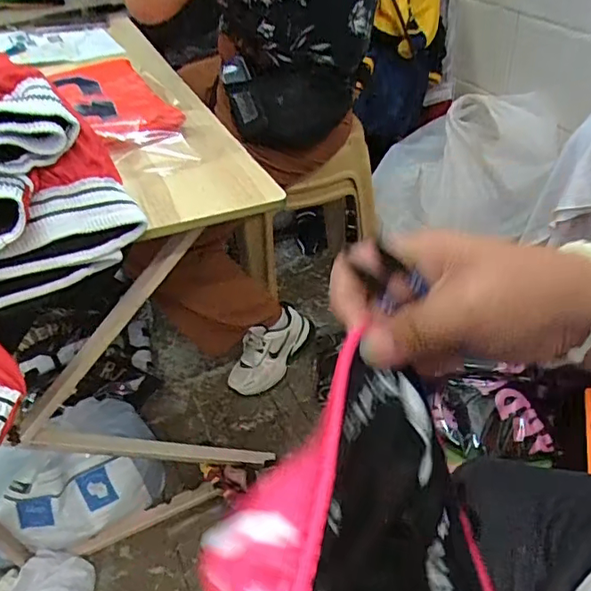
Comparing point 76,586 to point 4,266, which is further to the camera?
point 76,586

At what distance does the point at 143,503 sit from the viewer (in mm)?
1041

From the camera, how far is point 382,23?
4.722 feet

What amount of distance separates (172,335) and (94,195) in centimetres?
93.0

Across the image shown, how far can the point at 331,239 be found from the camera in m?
1.636

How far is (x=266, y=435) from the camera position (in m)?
1.191

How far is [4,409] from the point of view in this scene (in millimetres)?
478

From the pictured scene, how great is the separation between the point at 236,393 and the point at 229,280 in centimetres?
27.7

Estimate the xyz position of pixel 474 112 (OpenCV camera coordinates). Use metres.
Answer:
(0.472, -0.482, 1.407)

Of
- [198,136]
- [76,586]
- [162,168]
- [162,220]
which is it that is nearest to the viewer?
[162,220]

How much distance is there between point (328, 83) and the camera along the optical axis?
2.934ft

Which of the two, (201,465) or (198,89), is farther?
(198,89)

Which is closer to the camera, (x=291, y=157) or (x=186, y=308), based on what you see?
(x=291, y=157)

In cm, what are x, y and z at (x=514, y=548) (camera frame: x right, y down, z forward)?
(18.1, 21.0, 44.3)

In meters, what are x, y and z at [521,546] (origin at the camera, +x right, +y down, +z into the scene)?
(0.186, 0.207, 0.442)

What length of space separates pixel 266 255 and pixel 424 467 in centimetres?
95.0

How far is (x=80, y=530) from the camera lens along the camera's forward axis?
0.954 m

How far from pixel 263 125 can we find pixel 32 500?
2.469 ft

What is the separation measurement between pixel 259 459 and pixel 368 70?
37.64 inches

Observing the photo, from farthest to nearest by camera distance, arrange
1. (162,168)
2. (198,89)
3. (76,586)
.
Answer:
(198,89) → (76,586) → (162,168)

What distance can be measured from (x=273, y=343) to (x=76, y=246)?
75.3 cm

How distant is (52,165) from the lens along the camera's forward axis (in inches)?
19.97

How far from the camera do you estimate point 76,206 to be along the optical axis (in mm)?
517
